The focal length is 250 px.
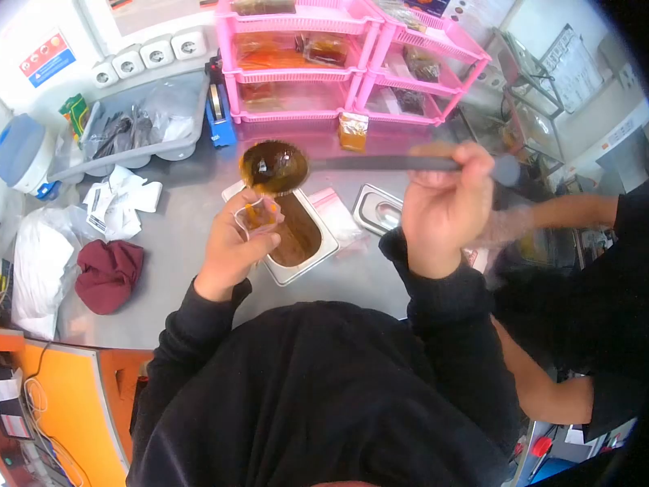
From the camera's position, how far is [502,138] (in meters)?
0.790

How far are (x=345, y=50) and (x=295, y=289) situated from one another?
603mm

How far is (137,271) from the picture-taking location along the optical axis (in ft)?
1.363

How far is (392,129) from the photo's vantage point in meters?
0.785

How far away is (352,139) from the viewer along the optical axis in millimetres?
607

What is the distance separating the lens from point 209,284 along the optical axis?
9.27 inches

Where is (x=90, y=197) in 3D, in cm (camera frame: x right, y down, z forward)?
(-58.8, -12.4, 41.6)

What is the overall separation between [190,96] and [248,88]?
0.560 feet

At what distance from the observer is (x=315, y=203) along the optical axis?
522 millimetres

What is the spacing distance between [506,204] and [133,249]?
33.89 inches

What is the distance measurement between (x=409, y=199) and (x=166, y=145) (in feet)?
1.694

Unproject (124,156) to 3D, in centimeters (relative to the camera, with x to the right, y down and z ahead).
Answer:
(-48.7, -22.4, 44.3)

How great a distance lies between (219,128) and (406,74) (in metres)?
0.497

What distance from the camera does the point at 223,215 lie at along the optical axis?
0.230m

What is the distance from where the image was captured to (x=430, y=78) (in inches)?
22.01

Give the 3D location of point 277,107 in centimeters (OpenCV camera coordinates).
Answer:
(-12.1, -38.3, 61.5)

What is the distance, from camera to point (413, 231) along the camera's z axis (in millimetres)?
205

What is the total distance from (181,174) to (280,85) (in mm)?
378
